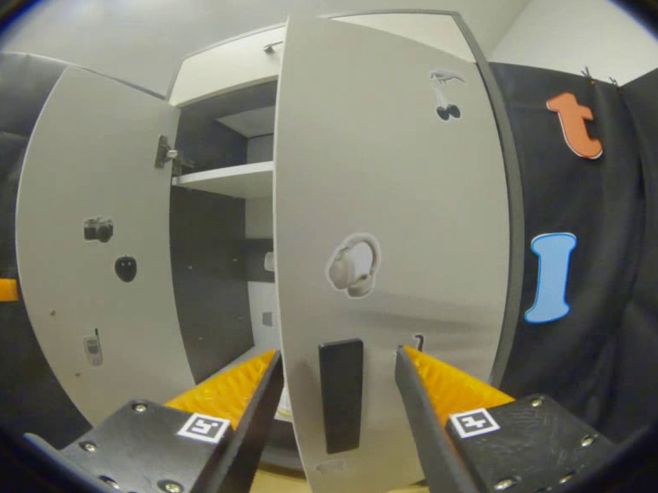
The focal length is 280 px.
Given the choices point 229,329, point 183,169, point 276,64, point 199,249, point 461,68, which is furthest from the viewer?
point 229,329

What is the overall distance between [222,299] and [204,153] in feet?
1.140

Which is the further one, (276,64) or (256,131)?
(256,131)

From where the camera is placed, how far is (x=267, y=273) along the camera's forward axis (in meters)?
0.654

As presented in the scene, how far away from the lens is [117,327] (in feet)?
0.874

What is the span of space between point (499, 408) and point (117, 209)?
42.0 cm

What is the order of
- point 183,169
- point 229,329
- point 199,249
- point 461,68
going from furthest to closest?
point 229,329 → point 199,249 → point 183,169 → point 461,68

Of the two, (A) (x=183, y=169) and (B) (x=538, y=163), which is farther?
(B) (x=538, y=163)

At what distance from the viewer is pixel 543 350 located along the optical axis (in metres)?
0.591

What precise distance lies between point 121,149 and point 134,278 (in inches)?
8.06

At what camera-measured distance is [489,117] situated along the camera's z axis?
0.770 ft

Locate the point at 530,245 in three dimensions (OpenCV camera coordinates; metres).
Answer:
(0.552, 0.001, 0.601)

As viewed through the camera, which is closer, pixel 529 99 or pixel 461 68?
pixel 461 68

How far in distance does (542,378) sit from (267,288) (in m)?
0.944

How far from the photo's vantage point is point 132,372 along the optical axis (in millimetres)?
272

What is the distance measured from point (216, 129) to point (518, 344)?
40.49 inches

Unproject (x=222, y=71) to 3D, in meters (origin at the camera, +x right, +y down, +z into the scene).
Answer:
(-0.177, -0.323, 0.333)

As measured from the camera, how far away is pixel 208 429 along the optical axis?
0.208 ft

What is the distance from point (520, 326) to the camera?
2.061 ft

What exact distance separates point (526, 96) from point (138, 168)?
38.38 inches

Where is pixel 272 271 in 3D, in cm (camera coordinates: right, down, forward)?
(-13.9, 6.8, 65.0)

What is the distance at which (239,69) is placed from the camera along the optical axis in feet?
1.071

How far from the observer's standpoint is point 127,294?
29.5 centimetres
